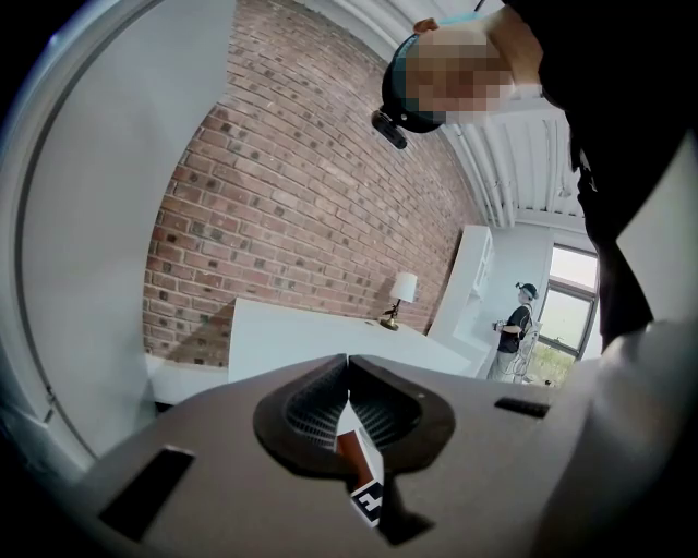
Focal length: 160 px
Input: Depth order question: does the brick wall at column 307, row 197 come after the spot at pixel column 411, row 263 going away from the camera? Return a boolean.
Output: false
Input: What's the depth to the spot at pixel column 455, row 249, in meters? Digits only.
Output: 1.641
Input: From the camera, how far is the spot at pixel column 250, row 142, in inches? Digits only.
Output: 18.8
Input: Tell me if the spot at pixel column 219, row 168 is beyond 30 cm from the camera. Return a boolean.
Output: true
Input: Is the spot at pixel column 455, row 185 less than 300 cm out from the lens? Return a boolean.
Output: true
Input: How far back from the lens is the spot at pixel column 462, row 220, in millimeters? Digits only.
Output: 1618
